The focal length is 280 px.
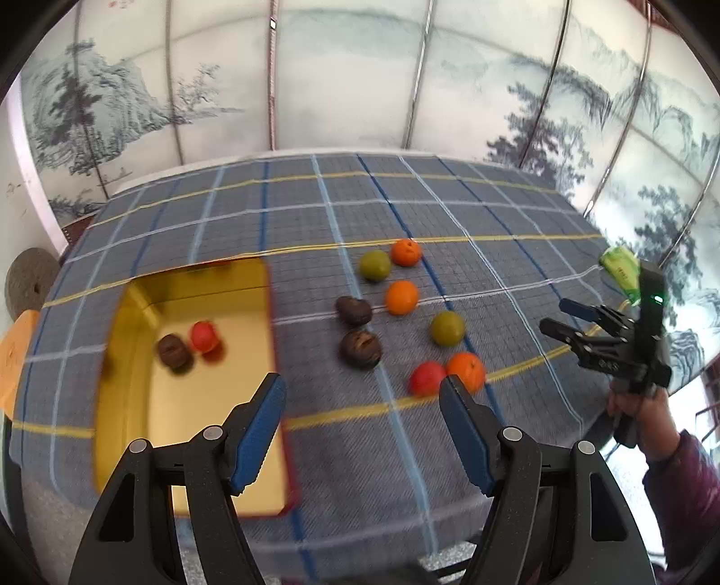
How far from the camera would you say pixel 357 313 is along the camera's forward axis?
0.267m

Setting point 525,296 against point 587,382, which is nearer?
point 587,382

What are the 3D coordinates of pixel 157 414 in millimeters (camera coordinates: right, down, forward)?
(-196, 105, 197)

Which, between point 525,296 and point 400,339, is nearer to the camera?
point 400,339

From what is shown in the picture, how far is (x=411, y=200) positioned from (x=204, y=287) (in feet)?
1.199

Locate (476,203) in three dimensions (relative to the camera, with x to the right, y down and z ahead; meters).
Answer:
(0.233, -0.206, 0.498)

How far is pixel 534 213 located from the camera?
1.713ft

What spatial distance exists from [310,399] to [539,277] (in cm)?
38.3

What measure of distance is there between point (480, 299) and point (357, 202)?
252mm

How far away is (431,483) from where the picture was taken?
194 millimetres

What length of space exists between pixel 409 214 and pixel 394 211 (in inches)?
1.01

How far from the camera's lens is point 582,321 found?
1.071 ft

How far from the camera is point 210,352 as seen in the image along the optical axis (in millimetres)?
249

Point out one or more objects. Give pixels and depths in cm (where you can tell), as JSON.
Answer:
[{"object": "painted folding screen", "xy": [360, 81], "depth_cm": 70.2}, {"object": "gold-lined red box", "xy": [135, 405], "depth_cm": 19.6}, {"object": "red fruit", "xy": [205, 336], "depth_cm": 23.1}, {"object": "brown fruit", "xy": [173, 352], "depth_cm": 22.1}, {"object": "orange stool", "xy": [14, 356]}]

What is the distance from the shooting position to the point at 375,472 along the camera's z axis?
199 mm

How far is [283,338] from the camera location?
0.270 meters

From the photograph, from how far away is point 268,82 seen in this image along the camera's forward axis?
64.6cm

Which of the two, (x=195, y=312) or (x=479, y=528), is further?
(x=195, y=312)
